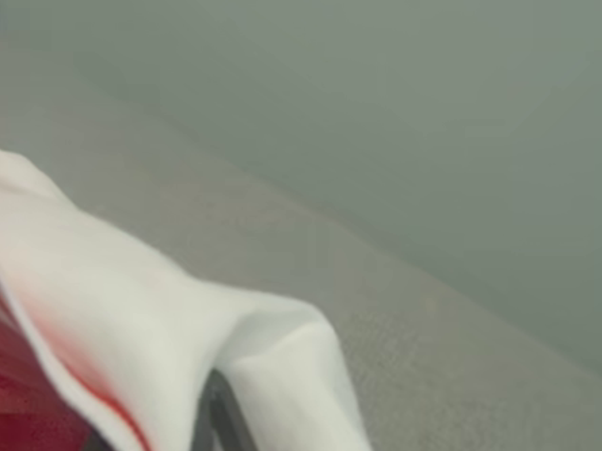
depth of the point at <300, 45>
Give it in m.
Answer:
Looks like 0.642m.
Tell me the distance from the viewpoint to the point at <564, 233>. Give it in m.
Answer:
Its depth is about 0.614m.
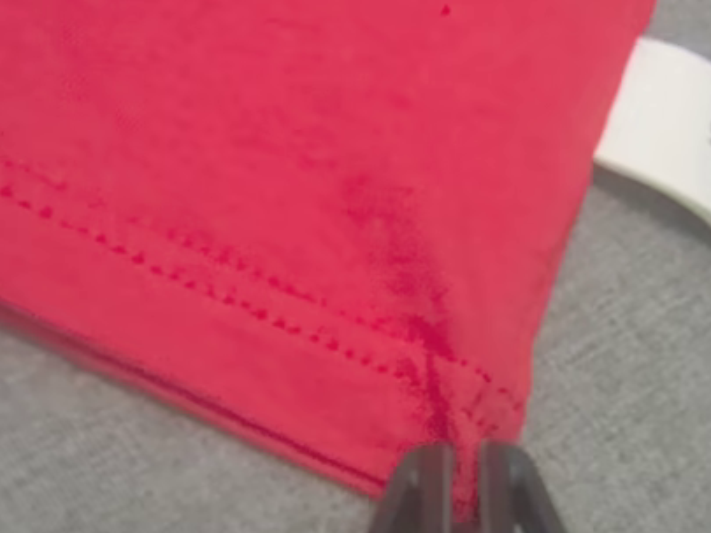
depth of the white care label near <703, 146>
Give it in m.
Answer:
Looks like 0.125m.
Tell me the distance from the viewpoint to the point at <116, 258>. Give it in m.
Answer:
Its depth is about 0.107m.
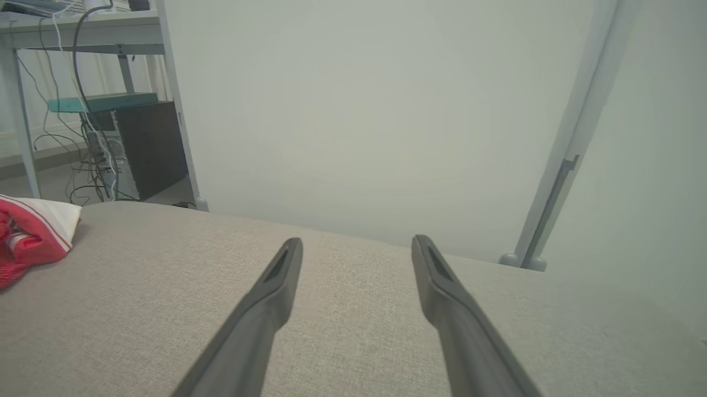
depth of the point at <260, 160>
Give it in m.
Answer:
Looks like 0.780m.
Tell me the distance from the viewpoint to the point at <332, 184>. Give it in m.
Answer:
Its depth is about 0.755m.
